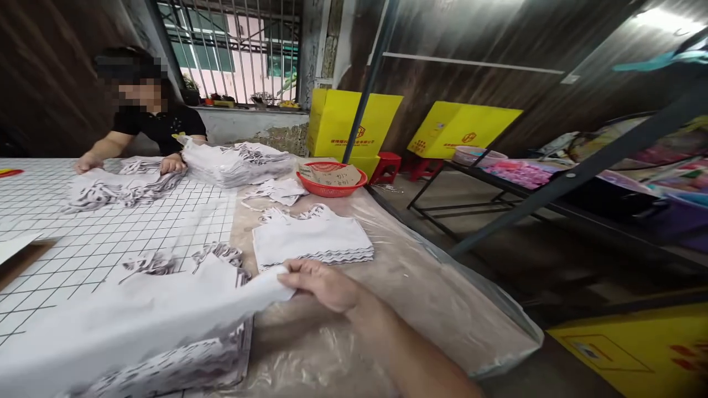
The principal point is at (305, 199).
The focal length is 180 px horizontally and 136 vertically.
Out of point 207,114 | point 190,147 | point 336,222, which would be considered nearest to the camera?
point 336,222

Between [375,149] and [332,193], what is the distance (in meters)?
1.299

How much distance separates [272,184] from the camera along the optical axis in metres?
0.770

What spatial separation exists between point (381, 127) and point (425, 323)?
1795mm

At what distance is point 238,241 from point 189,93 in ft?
6.920

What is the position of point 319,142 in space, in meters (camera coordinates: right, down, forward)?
(0.124, -0.678, 1.583)

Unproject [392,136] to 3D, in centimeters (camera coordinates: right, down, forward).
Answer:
(110.3, -107.5, 224.5)

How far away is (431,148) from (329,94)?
1490mm

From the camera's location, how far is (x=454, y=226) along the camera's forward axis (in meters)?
1.456

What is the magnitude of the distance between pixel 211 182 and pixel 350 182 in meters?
0.641

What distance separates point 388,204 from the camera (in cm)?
73.0

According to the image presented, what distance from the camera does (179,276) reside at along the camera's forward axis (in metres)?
0.367

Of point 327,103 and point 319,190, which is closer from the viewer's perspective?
point 319,190

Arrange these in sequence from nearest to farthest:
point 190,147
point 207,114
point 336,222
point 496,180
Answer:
point 336,222, point 190,147, point 496,180, point 207,114

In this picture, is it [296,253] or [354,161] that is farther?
[354,161]

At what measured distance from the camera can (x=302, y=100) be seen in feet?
6.253

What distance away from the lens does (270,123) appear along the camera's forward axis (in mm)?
1857

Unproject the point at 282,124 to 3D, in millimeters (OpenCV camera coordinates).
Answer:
(-250, -1056, 1857)

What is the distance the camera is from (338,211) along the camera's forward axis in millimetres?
683

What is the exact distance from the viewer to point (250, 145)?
0.926 m

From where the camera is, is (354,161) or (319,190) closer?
(319,190)

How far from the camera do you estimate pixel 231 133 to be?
1.842m

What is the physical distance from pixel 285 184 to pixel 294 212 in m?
0.205
